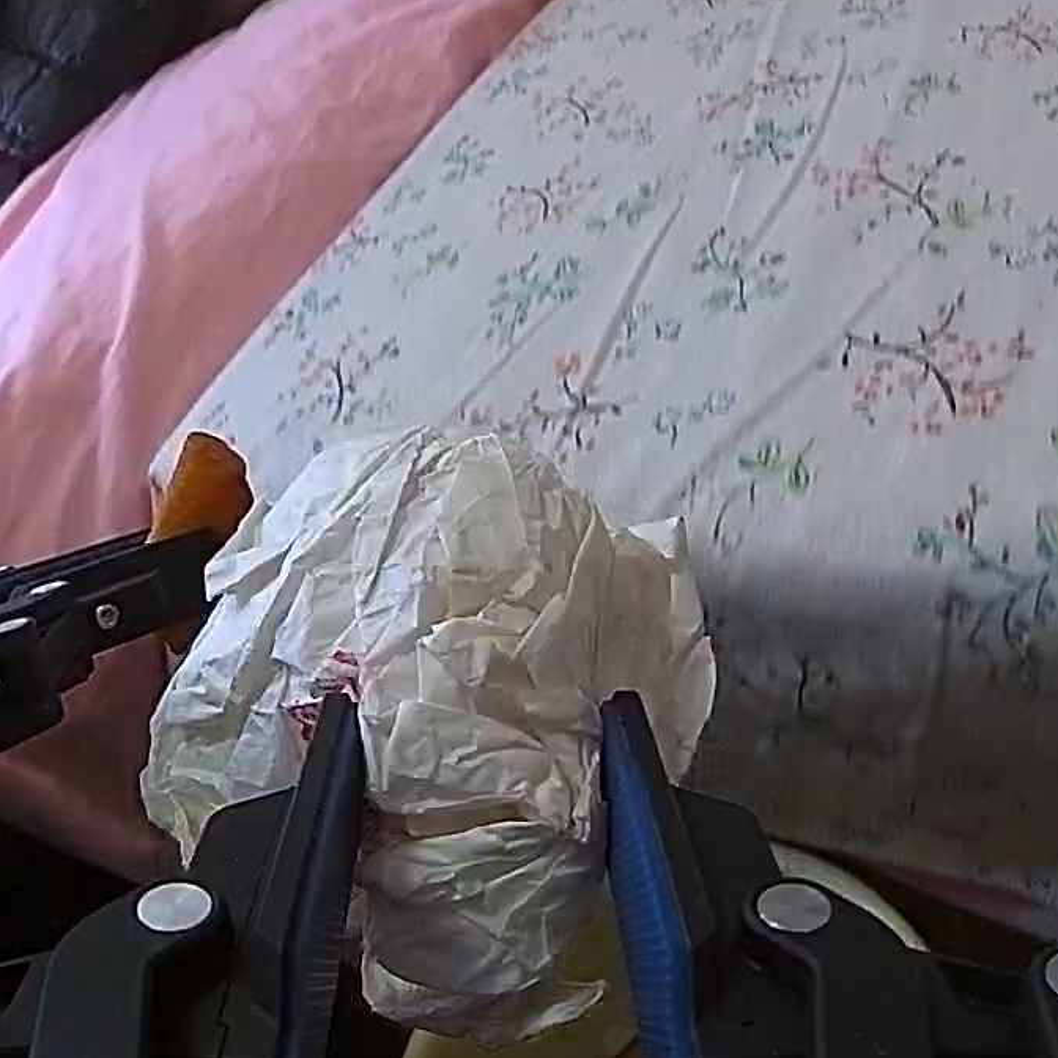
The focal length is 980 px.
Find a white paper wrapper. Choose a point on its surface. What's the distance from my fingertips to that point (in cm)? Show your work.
Where the fingertips would meet: at (479, 749), depth ≈ 12.9 cm
White paper wrapper: at (429, 573), depth ≈ 12.4 cm
Ahead = object depth − fingertip depth = 12.4 − 12.9 = -0.5 cm
Right of the fingertips ≈ -0.6 cm
Down from the fingertips ≈ -2.5 cm
Distance = √(ahead² + right² + down²) = √((-0.5)² + (-0.6)² + (-2.5)²) = 2.6 cm
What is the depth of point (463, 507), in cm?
13.1
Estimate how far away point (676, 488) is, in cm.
24.1
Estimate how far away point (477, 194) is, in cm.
43.0
